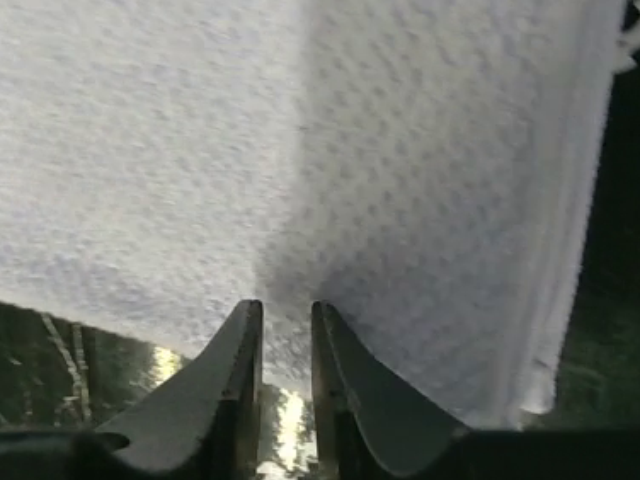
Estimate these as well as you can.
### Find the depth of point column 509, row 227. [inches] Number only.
5.1

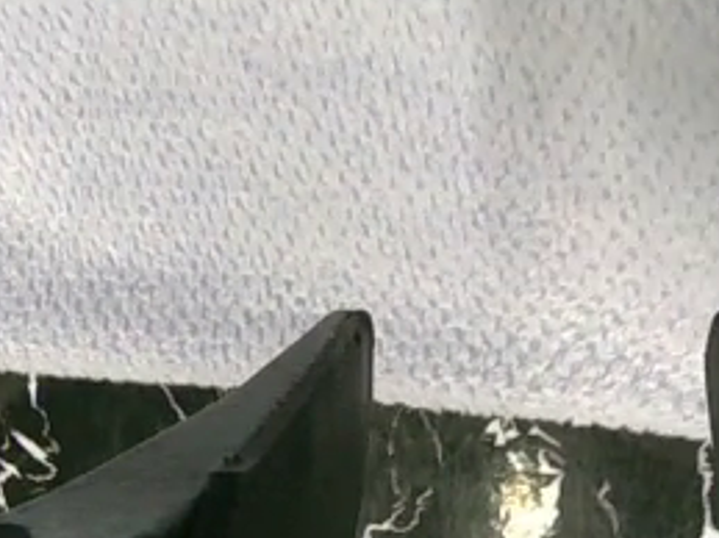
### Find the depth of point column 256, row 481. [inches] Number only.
3.8

